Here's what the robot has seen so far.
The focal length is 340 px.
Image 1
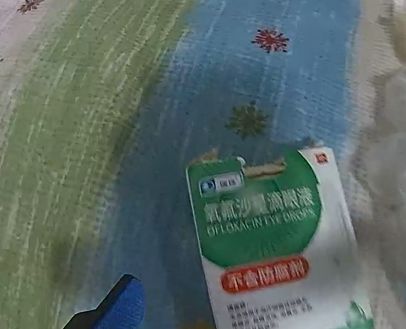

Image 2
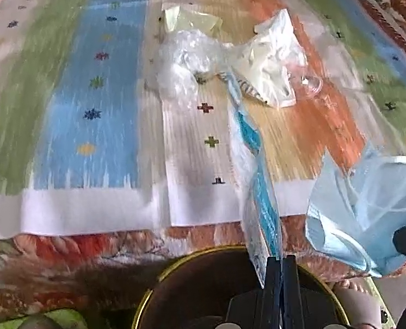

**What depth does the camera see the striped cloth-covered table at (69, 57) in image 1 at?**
19.5 cm

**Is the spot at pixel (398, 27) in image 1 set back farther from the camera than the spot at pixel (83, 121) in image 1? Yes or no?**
yes

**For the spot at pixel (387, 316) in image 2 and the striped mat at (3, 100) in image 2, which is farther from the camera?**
the spot at pixel (387, 316) in image 2

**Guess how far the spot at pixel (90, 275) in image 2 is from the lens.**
36.2 cm

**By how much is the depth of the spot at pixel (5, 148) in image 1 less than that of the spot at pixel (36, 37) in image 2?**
30.5 cm

